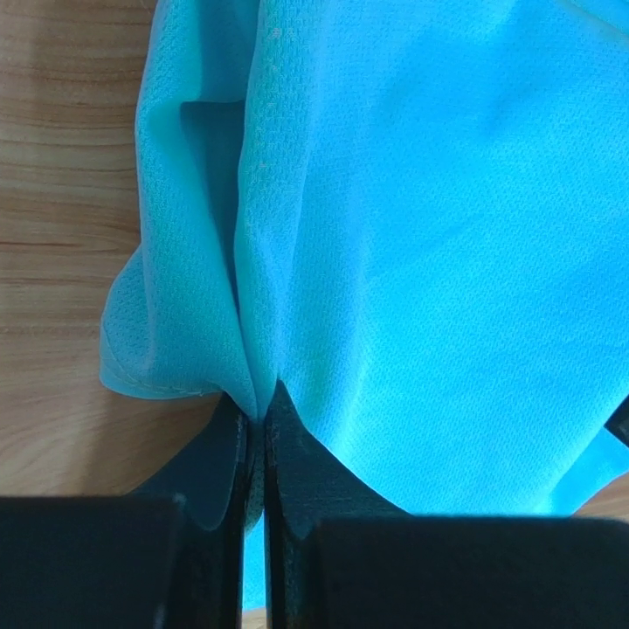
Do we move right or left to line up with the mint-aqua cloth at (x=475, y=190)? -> Right
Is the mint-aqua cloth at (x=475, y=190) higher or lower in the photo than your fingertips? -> Higher
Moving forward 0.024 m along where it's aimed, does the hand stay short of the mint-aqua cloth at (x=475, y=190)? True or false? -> True
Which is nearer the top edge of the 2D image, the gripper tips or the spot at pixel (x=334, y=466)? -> The gripper tips
